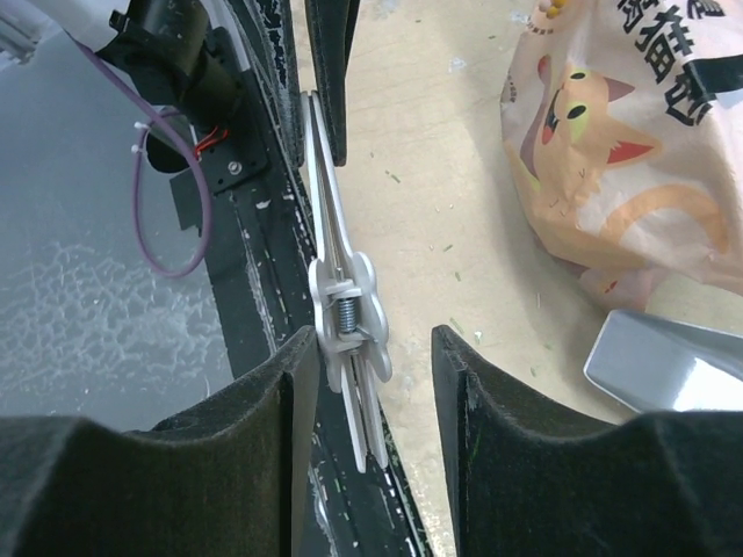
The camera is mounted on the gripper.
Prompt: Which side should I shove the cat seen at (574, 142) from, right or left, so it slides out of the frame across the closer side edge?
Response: left

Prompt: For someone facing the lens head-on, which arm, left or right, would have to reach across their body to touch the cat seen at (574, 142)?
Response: right

